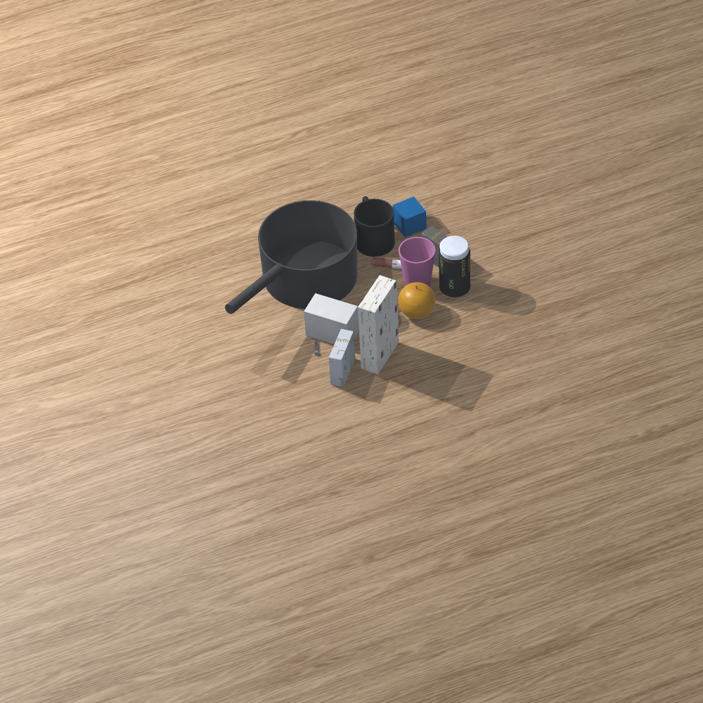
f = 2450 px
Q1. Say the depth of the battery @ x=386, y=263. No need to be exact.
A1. approximately 5.0 meters

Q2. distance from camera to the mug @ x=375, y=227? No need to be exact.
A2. approximately 5.0 meters

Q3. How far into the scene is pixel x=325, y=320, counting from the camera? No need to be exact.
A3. approximately 4.8 meters

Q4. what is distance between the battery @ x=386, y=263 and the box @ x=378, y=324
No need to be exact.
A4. approximately 0.3 meters

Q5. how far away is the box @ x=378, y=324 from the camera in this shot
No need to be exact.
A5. approximately 4.7 meters

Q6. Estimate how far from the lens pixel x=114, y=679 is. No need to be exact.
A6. approximately 4.4 meters

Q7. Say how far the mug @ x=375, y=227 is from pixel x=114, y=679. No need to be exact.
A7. approximately 1.1 meters

